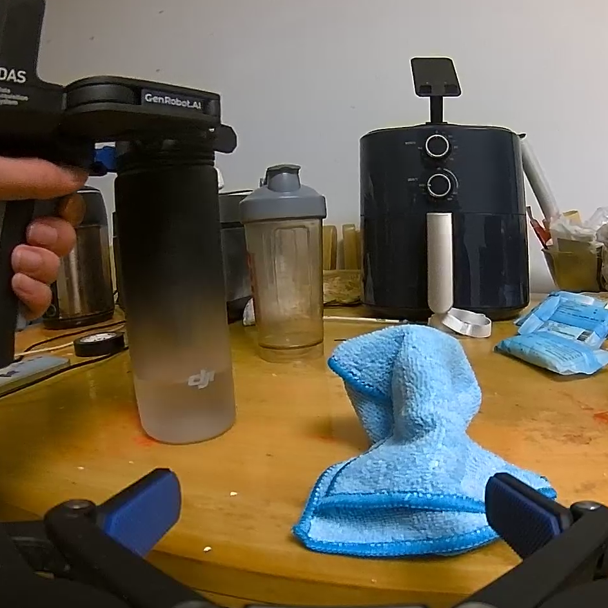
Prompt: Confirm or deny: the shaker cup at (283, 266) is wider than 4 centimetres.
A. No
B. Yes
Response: B. Yes

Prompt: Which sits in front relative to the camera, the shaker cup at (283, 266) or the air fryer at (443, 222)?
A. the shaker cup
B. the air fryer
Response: A. the shaker cup

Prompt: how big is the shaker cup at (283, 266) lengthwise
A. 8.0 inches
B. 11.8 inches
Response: A. 8.0 inches

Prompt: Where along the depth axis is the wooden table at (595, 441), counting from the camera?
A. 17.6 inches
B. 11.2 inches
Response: B. 11.2 inches

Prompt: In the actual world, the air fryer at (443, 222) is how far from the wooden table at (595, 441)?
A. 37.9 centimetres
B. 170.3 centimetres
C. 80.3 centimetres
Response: A. 37.9 centimetres

